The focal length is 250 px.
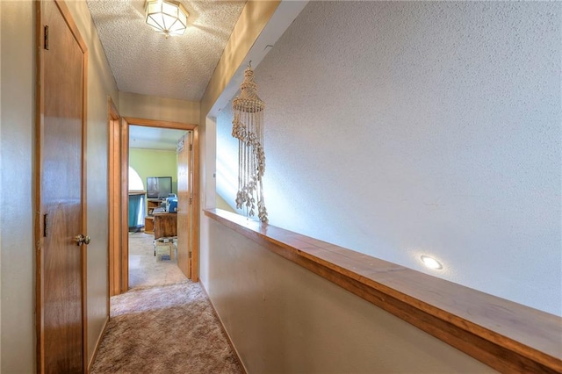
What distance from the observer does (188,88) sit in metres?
2.68

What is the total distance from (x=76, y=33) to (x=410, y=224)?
2.73 meters

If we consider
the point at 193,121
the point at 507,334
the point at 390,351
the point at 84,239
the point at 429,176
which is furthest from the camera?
the point at 193,121

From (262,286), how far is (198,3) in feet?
5.54

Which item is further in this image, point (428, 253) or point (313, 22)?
point (428, 253)

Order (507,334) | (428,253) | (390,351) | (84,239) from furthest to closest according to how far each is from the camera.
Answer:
1. (428,253)
2. (84,239)
3. (390,351)
4. (507,334)

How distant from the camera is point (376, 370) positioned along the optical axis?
654mm

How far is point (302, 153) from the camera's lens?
7.86 ft

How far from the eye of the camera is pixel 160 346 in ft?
6.20

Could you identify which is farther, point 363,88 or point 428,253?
point 428,253

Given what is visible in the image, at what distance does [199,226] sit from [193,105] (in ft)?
4.89

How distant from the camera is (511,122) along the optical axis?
4.33ft

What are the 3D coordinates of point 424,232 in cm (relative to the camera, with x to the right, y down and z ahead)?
(132, 42, 228)

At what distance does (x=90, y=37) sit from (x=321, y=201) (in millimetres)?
2323

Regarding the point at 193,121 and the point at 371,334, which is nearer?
the point at 371,334

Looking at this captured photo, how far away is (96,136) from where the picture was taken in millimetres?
1768

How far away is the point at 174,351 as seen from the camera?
183 cm

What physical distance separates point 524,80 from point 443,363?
53.5 inches

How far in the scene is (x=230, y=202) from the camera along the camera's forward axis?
17.2 feet

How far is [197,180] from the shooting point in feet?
9.93

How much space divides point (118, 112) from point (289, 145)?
6.21ft

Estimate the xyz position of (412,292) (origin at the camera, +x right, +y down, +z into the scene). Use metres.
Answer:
(0.29, 0.23, 0.55)

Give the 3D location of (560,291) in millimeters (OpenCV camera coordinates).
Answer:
(2131, 793, 1891)
